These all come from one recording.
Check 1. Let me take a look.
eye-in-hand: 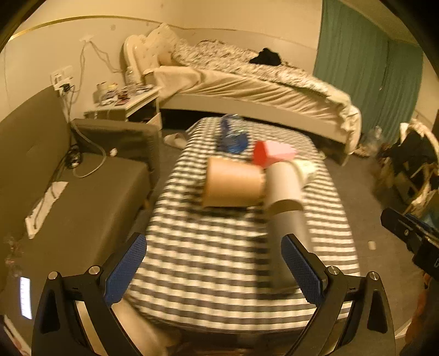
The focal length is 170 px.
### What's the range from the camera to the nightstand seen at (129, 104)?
80 cm.

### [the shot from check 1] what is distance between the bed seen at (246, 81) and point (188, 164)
104 cm.

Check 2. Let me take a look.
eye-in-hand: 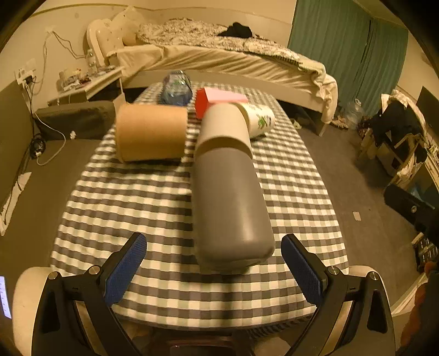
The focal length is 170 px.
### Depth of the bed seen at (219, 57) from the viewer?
93 cm.

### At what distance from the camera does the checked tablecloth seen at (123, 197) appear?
19 cm.

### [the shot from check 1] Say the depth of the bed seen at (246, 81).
106 cm.

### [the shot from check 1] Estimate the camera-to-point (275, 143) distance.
36 cm.

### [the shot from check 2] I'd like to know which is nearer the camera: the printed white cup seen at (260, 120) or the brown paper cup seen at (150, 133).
The brown paper cup.

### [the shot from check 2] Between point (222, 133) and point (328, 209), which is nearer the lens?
Point (222, 133).

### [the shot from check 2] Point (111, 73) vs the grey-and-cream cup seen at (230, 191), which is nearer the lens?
The grey-and-cream cup seen at (230, 191).

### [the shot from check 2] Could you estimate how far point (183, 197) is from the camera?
20 cm.

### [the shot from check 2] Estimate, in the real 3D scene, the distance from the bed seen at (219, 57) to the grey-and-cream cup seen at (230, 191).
122 cm.

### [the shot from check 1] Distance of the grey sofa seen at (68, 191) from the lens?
53 cm.

